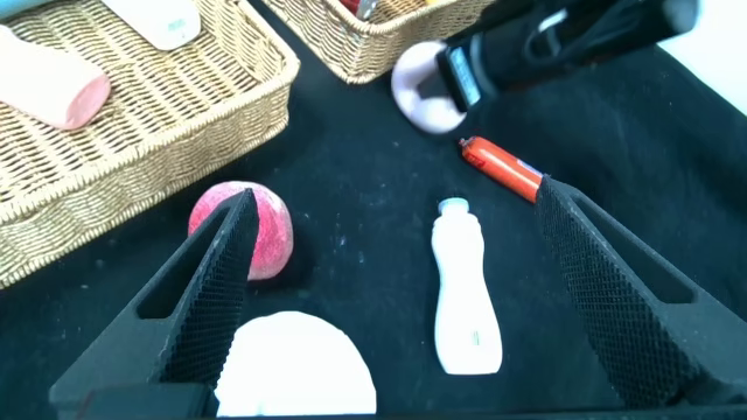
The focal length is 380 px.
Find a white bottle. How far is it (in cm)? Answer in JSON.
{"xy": [468, 333], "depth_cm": 26.3}
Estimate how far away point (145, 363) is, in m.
0.07
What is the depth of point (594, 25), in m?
0.22
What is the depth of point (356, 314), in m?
0.28
